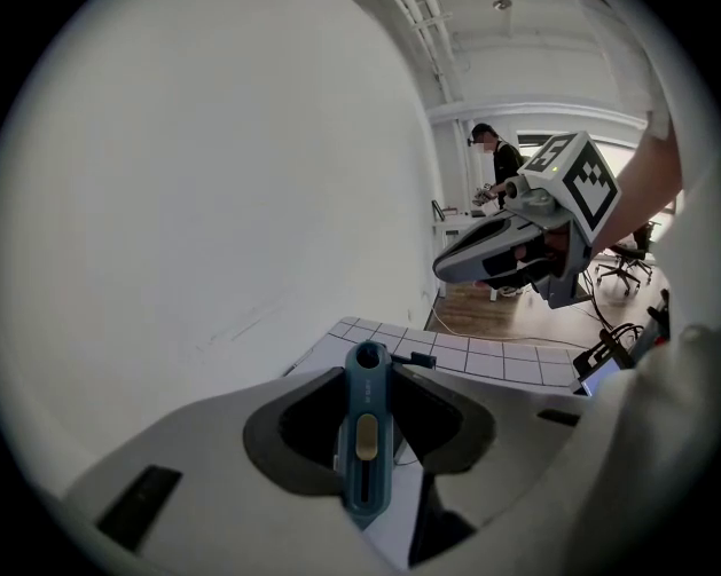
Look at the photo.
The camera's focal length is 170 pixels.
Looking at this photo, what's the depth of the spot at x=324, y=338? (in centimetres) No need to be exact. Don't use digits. Forty-one centimetres
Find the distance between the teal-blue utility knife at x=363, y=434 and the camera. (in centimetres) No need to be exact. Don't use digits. Eight centimetres
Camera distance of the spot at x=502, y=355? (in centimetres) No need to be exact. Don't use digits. Twenty-five centimetres
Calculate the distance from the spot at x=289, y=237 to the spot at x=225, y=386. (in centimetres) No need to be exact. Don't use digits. Thirty centimetres
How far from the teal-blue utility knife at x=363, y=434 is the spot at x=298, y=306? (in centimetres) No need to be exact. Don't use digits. Thirty-one centimetres
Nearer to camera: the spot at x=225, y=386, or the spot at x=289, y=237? The spot at x=225, y=386
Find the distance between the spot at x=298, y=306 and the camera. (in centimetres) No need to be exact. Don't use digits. Thirty-six centimetres
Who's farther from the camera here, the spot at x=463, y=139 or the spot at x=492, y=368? The spot at x=463, y=139
